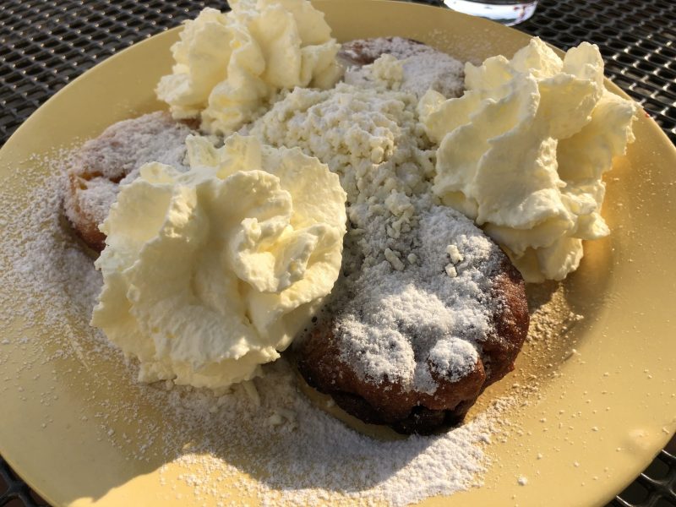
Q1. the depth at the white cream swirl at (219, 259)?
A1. About 0.274 meters

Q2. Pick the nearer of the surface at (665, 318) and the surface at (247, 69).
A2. The surface at (665, 318)

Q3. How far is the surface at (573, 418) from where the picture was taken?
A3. About 0.271 meters

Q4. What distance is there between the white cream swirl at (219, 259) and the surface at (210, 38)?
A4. About 0.101 meters

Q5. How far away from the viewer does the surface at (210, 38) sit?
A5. About 0.336 meters

